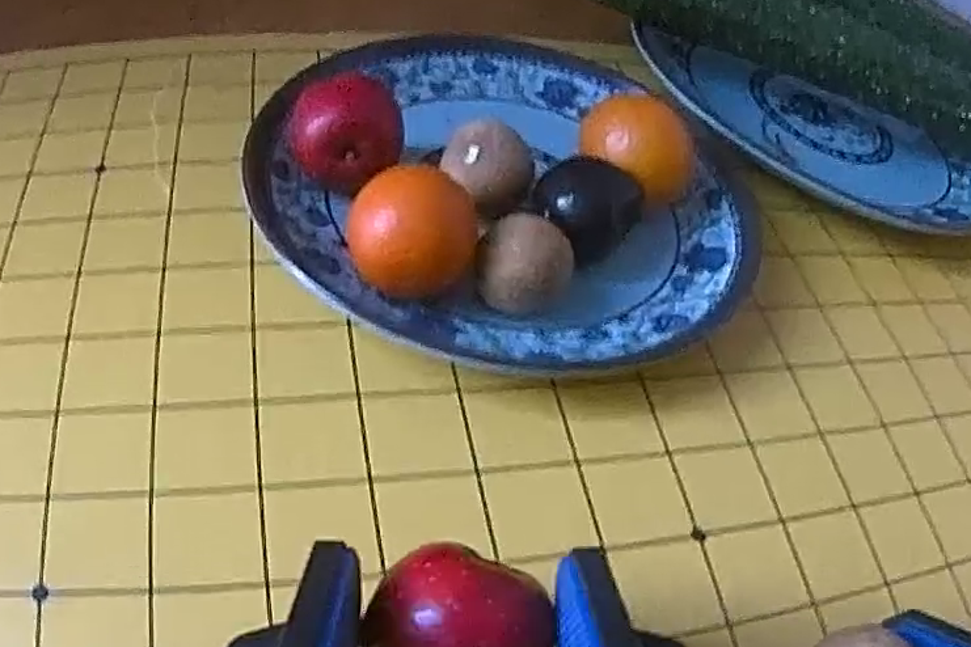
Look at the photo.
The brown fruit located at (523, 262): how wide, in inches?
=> 0.9 inches.
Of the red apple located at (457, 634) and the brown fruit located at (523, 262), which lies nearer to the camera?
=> The red apple.
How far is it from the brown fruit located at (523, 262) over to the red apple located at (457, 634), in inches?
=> 3.9 inches.
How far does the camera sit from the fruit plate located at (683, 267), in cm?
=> 22.1 centimetres.
